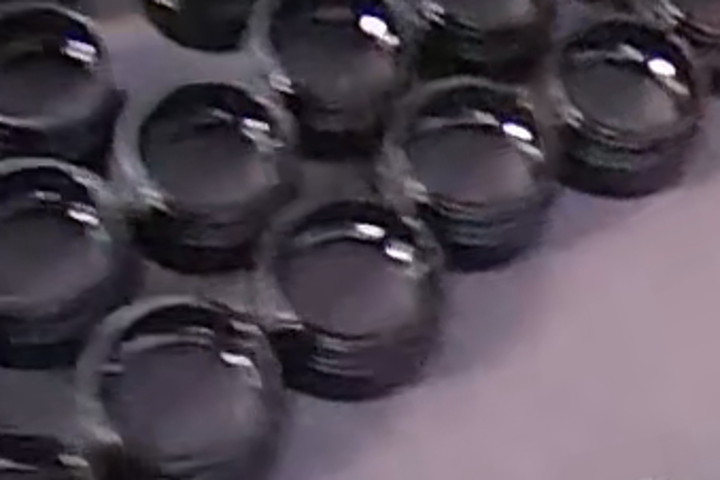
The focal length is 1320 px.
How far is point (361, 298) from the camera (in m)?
0.44
